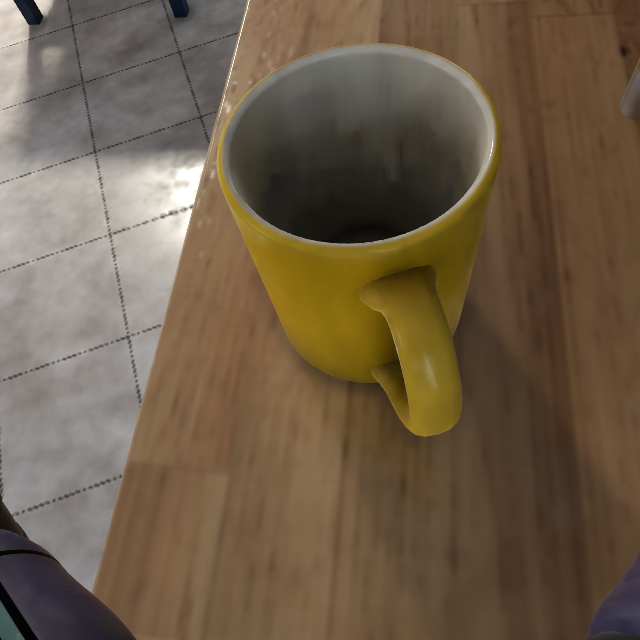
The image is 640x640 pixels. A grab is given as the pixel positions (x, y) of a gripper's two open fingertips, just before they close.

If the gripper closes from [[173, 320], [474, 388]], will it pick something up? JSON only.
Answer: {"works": false, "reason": "slips"}

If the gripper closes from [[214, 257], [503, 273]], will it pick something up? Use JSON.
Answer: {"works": true}

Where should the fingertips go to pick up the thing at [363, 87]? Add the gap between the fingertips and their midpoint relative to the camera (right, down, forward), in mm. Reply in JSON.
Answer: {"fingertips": [[220, 222], [500, 259]], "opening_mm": 90, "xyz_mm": [10, -25, 177]}

